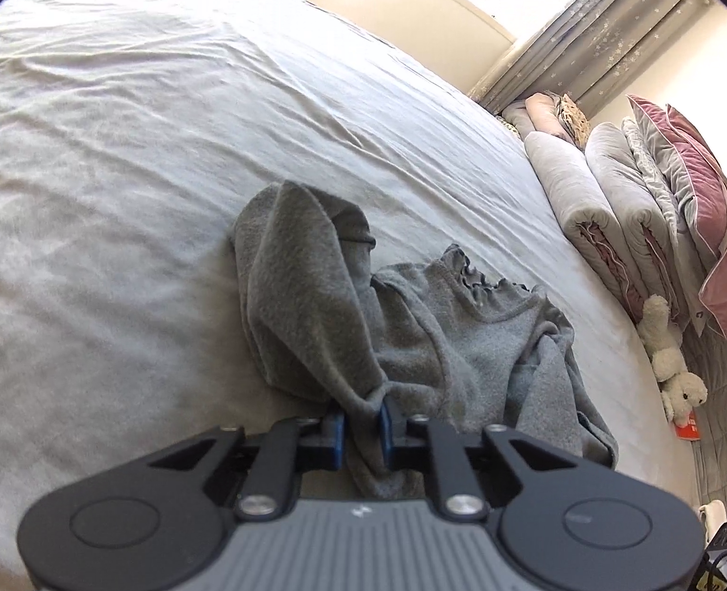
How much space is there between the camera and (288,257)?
5.33 inches

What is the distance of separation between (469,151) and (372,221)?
442mm

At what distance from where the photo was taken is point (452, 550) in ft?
0.155

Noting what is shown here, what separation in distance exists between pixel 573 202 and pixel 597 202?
5.9 centimetres

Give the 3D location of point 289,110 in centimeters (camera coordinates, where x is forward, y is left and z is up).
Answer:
(33.0, 7.6, 19.6)

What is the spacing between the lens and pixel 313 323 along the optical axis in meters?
0.134

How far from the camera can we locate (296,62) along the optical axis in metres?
0.443

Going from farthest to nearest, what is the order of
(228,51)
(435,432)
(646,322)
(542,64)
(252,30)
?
(542,64) > (646,322) > (252,30) > (228,51) > (435,432)

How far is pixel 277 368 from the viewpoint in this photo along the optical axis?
15.0cm

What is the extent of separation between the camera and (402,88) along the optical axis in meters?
0.670

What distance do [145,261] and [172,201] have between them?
1.98 inches

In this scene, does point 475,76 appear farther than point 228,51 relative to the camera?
Yes

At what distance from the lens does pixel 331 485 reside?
144mm

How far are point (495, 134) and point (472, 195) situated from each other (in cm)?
67.2

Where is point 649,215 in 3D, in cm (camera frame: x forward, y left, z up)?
(58.3, -63.8, 19.3)

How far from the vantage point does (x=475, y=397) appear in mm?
200

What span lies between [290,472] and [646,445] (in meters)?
0.624

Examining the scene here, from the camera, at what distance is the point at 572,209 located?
26.87 inches

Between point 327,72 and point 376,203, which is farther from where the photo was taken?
point 327,72

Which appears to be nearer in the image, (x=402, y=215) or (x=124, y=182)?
(x=124, y=182)

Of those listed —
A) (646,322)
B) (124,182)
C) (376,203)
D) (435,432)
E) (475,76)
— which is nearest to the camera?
(435,432)

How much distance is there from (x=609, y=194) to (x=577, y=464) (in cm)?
91.5

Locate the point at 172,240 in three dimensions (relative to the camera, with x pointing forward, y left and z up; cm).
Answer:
(17.2, 10.4, 3.2)
